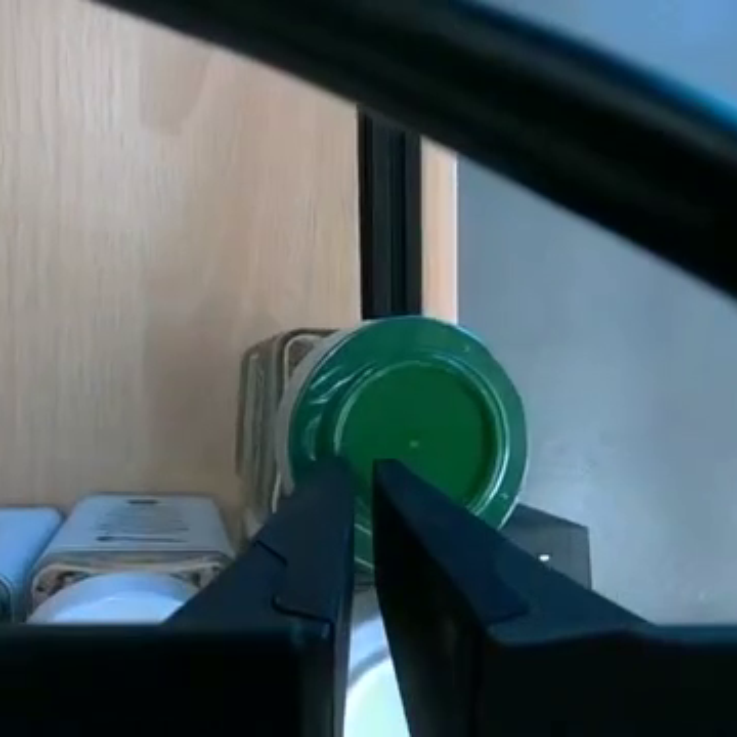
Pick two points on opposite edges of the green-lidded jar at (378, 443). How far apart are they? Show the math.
Physical span ~ 4.2 cm
Endpoints: (280, 477), (518, 395)
Apparent span = sqrt((518 - 280)**2 + (477 - 395)**2) = 252 px
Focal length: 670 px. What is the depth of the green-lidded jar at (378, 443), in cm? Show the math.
Depth = focal length * physical span / apparent span = 670 * 4.2 / 252 = 11.2 cm
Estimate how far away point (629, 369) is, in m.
1.10
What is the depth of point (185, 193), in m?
0.20
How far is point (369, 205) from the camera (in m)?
0.23
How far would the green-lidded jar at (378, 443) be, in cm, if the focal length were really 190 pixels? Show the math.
Depth = focal length * physical span / apparent span = 190 * 4.2 / 252 = 3.2 cm
